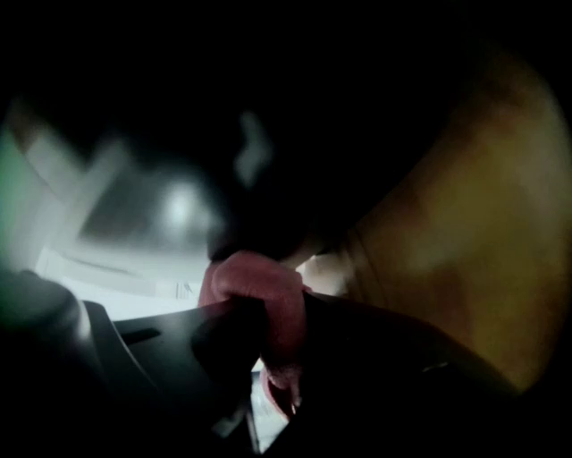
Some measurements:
Depth reading at the point near (260, 287), in cm?
Answer:
9.2 cm
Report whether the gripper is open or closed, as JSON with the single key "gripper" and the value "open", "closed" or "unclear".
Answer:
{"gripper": "unclear"}
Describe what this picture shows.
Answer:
A dim, blurry close-up from a gripper camera shows dark gripper parts around a soft-looking pinkish-red item, with a bright whitish area on the left and a yellowish-brown surface on the right.
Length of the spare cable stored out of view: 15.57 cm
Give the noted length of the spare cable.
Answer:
15.57 cm
Give me the depth of the spot at pixel (270, 321). (Unit: cm)
Answer:
8.6 cm
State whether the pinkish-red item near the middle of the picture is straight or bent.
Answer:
The pinkish-red item is bent over at the top.
